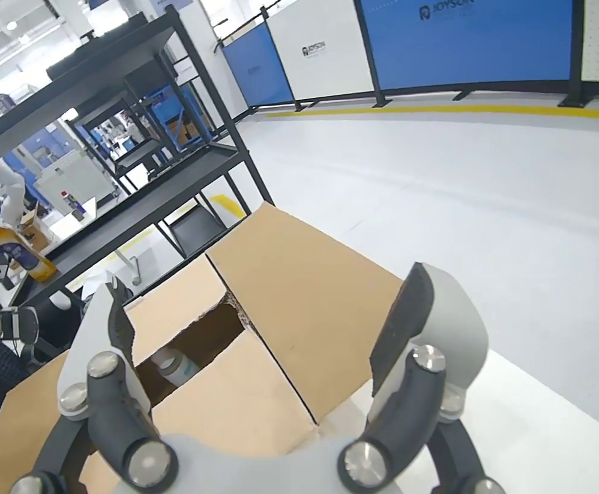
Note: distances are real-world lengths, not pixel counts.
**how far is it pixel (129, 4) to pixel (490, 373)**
It comes to 4.12m.

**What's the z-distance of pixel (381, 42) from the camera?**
About 2.32m from the camera.

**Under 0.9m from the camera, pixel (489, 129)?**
no

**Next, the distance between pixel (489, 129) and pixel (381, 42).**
Roughly 1.16m.

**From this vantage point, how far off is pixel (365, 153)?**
2.12m.

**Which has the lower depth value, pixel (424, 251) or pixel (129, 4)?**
Pixel (424, 251) is nearer.

